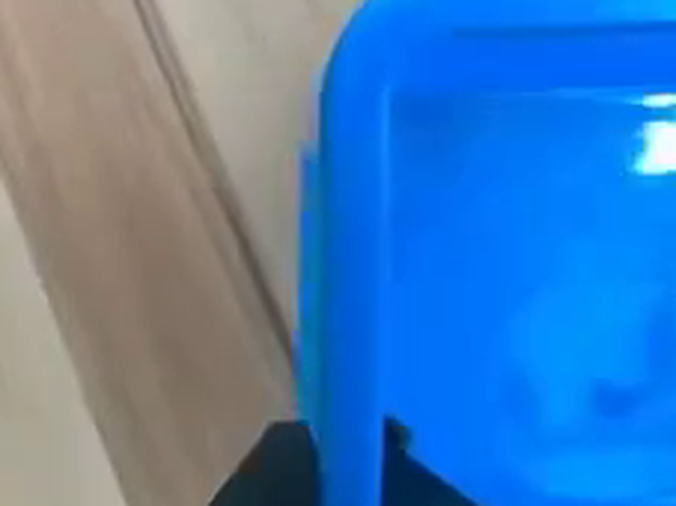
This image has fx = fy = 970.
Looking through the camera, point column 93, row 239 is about 18.0 cm away.
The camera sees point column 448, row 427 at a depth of 16.5 cm.
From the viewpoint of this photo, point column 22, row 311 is 18.3 cm away.
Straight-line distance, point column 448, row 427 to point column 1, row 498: 9.2 cm.
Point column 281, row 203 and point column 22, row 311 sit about 5.5 cm from each other.
